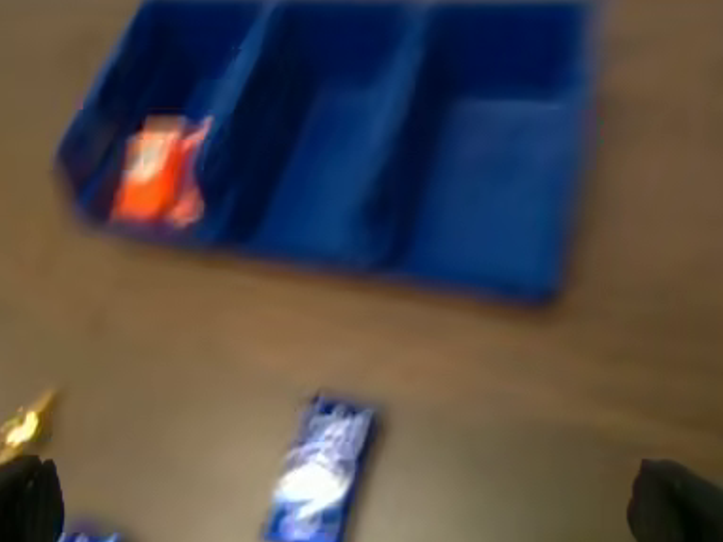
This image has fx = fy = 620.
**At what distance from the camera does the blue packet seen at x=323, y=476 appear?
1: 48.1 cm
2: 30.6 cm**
2

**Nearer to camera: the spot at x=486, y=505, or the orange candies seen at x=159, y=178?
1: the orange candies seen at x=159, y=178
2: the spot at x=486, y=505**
2

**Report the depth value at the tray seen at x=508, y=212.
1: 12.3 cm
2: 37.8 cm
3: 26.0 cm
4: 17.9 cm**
2

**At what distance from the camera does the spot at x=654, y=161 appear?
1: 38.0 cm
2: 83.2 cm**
1

